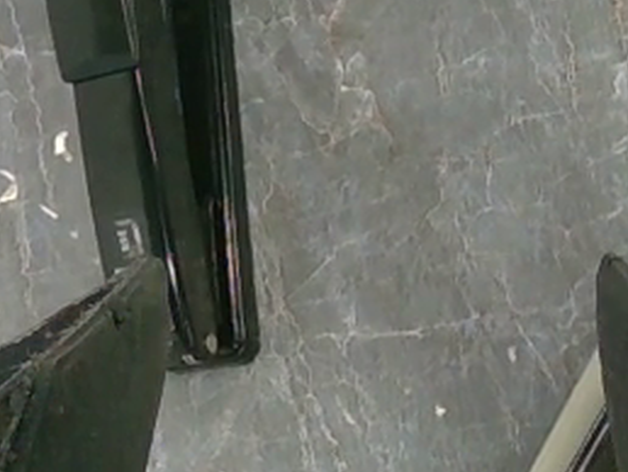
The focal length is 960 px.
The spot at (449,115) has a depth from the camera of 28.1 cm.
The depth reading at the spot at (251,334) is 29.3 cm.
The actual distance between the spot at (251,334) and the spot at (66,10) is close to 10.8 cm.
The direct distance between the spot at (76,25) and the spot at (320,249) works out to 9.5 cm.
